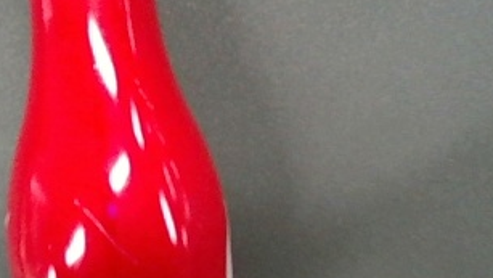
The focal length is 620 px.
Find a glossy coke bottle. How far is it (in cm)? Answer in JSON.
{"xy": [122, 240], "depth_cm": 12.0}
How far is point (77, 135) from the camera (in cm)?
12.3
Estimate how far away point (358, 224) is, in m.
0.174
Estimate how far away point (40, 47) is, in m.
0.129
